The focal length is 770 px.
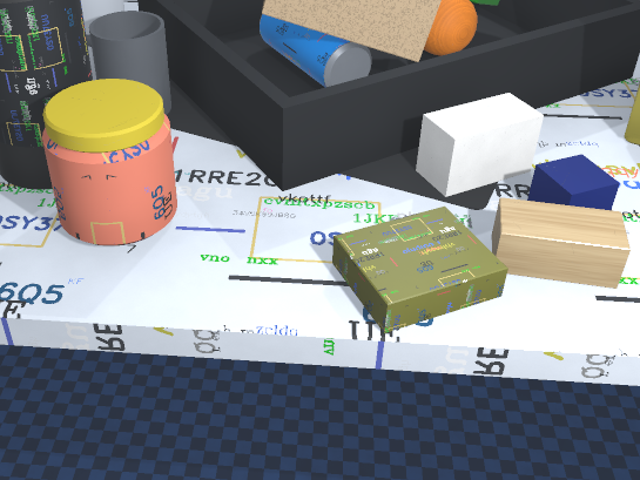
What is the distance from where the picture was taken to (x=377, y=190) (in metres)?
0.616

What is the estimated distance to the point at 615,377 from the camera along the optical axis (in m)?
0.503

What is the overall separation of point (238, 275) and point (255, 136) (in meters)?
0.142

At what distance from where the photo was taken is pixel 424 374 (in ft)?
4.979

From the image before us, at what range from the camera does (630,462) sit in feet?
4.544

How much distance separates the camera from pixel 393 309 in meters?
0.482

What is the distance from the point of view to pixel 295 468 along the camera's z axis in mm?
1338

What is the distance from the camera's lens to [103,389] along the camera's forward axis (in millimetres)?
1451

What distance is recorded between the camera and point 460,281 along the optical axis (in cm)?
49.6

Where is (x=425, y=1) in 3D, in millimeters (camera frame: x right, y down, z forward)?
(93, -210, 677)

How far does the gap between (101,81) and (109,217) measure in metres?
0.103

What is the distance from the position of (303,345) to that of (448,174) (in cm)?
19.1

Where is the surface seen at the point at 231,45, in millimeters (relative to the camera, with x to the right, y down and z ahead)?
(-94, -209, 814)

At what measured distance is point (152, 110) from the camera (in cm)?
51.5

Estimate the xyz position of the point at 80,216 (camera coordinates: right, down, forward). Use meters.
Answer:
(-0.168, -0.016, 0.529)

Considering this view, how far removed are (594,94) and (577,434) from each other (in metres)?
0.851
